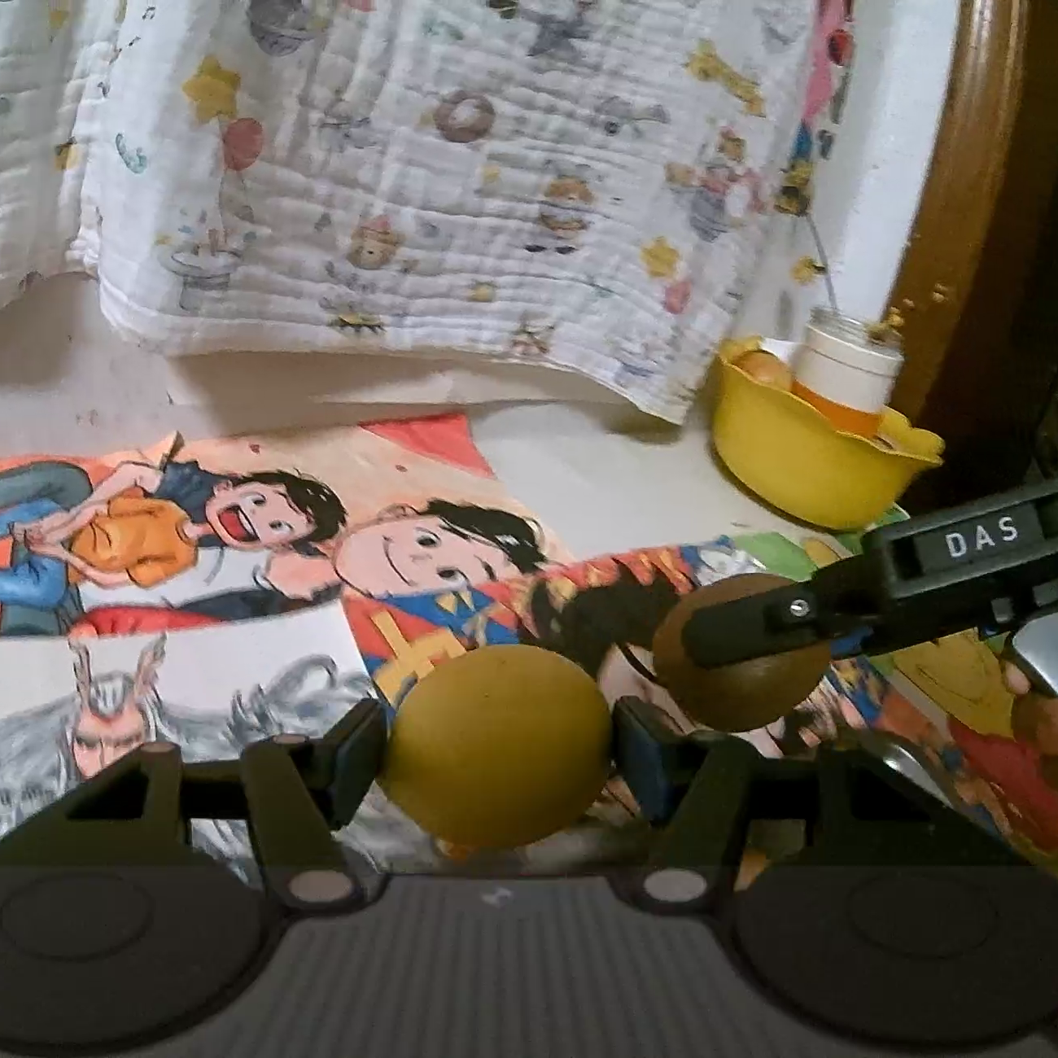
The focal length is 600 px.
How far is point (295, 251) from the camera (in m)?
0.259
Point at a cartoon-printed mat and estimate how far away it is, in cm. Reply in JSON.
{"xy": [151, 587], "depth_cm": 25.2}
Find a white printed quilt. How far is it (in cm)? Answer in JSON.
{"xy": [371, 180], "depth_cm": 26.5}
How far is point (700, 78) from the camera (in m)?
0.283
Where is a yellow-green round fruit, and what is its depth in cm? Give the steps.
Location: (497, 745)
Endpoints: (395, 722), (607, 773)
Size in the image = sqrt((607 - 395)^2 + (773 - 722)^2) = 218 px
Actual size ≈ 5.2 cm
Depth = focal length * actual size / size in the image = 600 * 5.2 / 218 = 14.3 cm
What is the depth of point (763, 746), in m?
0.254
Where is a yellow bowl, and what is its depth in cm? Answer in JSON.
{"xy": [810, 456], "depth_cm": 38.9}
